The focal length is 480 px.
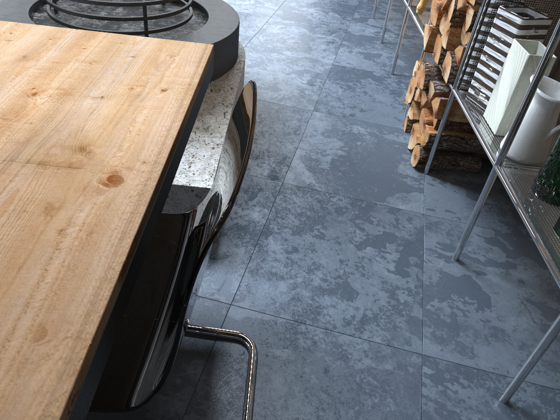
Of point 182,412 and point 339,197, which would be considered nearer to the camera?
point 182,412

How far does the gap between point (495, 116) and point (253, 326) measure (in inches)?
43.2

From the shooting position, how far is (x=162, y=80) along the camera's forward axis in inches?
42.7

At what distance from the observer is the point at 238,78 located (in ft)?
7.38

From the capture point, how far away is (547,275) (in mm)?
1776

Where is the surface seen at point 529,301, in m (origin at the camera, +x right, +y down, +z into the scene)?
(0.86, 0.32, 1.67)

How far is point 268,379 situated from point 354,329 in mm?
325

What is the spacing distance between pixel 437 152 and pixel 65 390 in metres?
2.01

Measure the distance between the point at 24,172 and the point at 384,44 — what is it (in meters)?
3.22

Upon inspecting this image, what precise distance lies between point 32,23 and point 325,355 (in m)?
1.83

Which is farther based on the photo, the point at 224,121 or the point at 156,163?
the point at 224,121

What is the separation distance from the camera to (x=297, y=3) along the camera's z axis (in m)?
4.13

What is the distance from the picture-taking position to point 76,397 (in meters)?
0.52

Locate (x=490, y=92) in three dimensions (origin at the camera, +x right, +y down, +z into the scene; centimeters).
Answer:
(78, -43, 179)

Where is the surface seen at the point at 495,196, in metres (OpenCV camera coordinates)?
(0.95, -0.05, 2.14)

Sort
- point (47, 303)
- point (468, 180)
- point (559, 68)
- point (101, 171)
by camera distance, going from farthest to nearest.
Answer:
point (468, 180) → point (559, 68) → point (101, 171) → point (47, 303)

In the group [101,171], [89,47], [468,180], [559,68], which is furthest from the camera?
[468,180]

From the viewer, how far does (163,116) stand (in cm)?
96

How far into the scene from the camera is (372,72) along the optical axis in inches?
122

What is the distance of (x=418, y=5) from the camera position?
270cm

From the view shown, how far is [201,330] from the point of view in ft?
4.65

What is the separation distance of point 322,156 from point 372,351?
3.47ft

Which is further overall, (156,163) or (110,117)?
(110,117)
